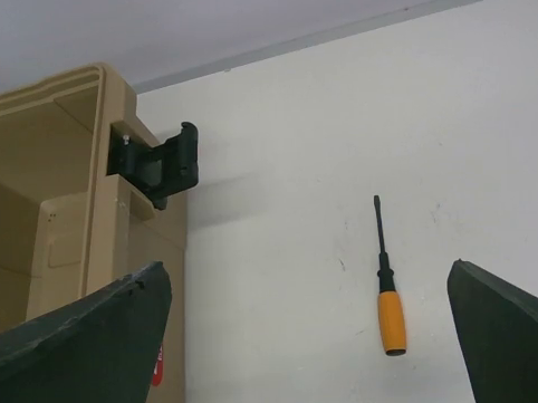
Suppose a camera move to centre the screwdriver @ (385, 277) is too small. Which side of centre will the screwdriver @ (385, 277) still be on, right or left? right
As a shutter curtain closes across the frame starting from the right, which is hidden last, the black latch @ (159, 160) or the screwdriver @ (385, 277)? the black latch
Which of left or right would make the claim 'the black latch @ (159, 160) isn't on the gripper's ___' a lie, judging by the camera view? left
